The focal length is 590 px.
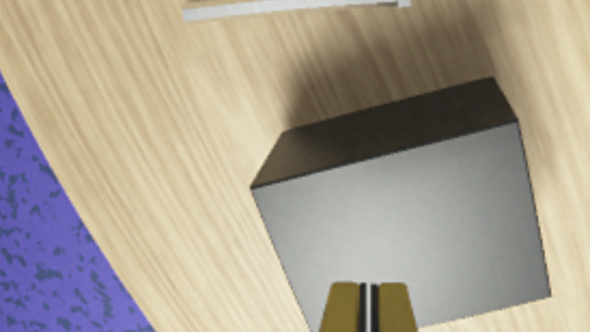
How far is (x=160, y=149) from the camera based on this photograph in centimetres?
23.5

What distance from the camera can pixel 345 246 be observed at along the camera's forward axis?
6.97 inches

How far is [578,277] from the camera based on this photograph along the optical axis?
22.4 cm

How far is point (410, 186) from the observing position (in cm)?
16.6

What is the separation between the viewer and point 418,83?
20.6 cm

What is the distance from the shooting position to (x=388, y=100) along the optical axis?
0.21 meters

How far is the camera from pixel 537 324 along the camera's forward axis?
237mm

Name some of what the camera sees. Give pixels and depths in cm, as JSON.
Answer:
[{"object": "box", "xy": [408, 205], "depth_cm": 16.8}]

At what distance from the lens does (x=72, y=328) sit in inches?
11.23
